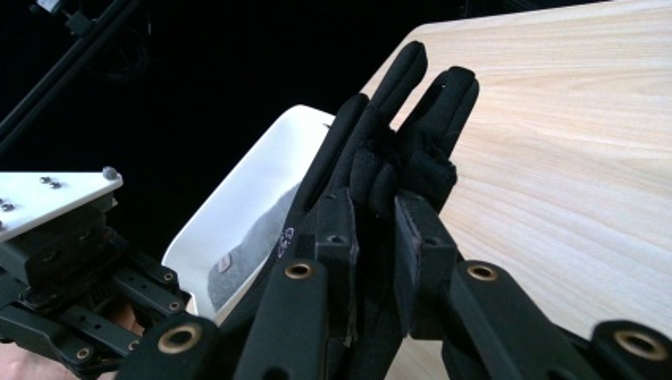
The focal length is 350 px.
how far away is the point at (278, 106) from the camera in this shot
108.3 centimetres
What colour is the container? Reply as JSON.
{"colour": "white"}
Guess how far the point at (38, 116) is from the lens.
82.1 centimetres
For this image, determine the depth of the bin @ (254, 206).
48.5 centimetres
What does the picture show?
A robot gripper holds black gloves beside a light wood-look table, with a white container and part of another robot arm to the left.
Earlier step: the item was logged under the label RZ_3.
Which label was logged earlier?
The label logged earlier was RZ_3.
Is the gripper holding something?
Yes, something black.
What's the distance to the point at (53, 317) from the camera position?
18.3 centimetres
